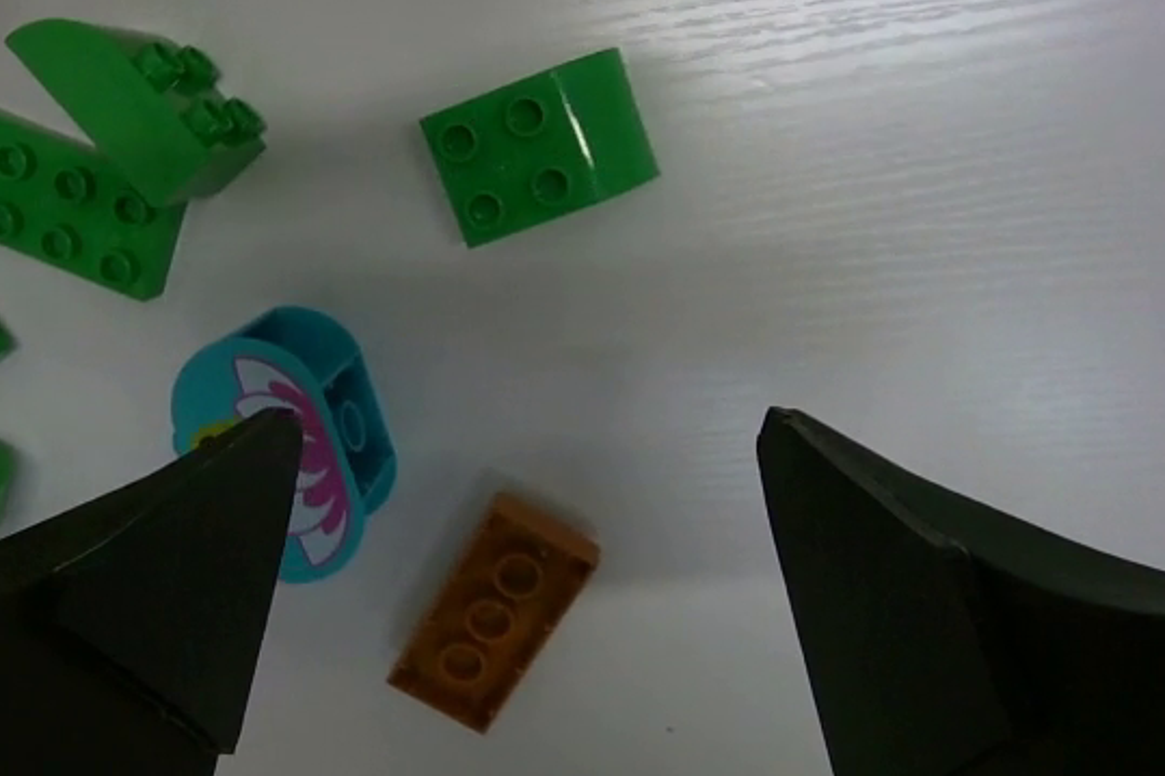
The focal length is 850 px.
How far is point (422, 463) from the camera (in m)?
0.229
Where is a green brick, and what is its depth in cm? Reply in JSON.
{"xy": [11, 180], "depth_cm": 21.0}
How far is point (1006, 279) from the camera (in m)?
0.204
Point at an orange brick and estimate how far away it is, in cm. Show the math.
Position in the image: (524, 565)
Endpoints: (446, 585), (542, 643)
Size in pixels = sqrt((542 - 446)^2 + (643 - 585)^2) = 112 px
Actual size: about 3.0 cm
Depth = focal length * actual size / size in pixels = 850 * 3.0 / 112 = 22.8 cm
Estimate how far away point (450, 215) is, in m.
0.213
